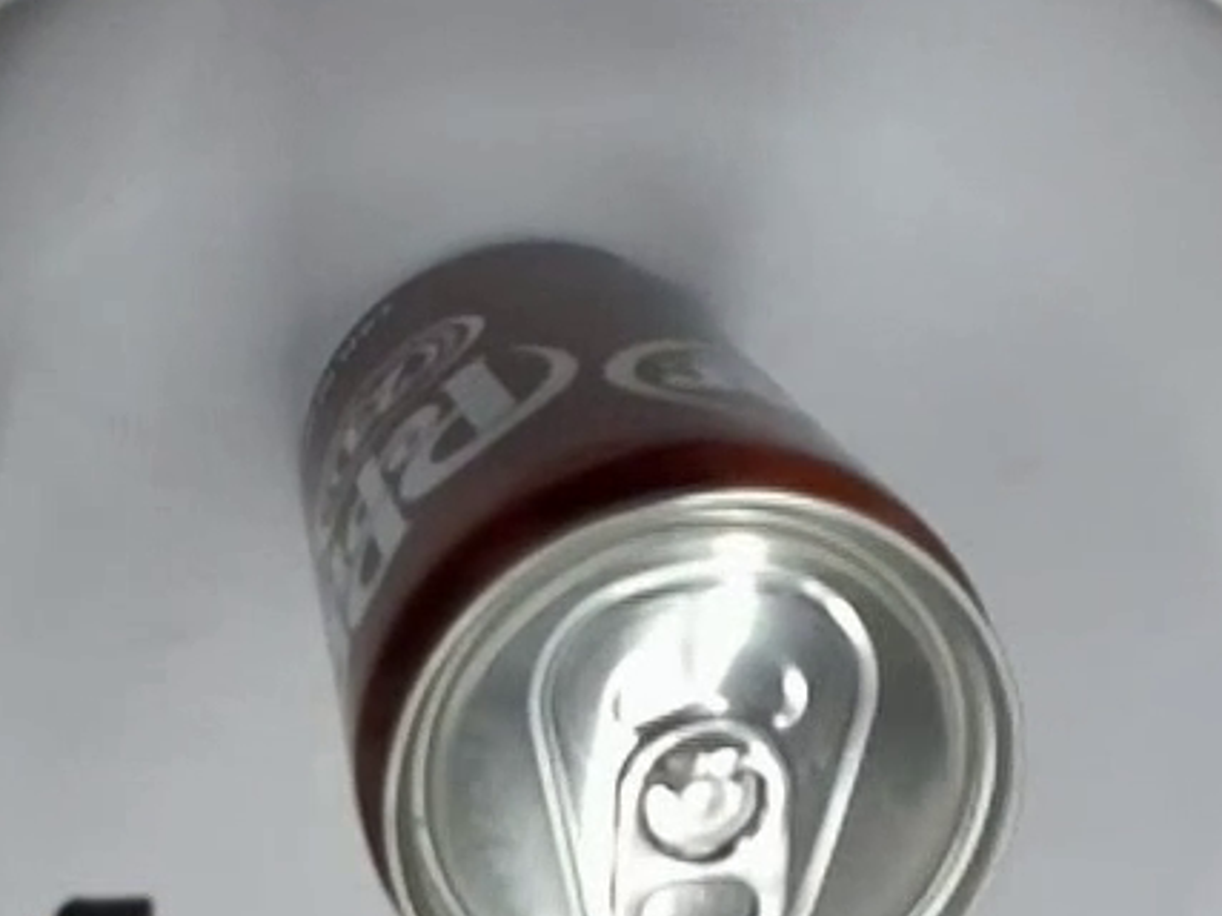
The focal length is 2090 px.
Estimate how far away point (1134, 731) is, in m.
0.292
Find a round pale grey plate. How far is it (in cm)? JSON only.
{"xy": [734, 38], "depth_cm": 24.7}
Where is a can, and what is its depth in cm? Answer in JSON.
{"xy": [671, 668], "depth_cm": 17.0}
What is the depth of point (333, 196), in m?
0.253
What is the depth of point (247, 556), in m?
0.274
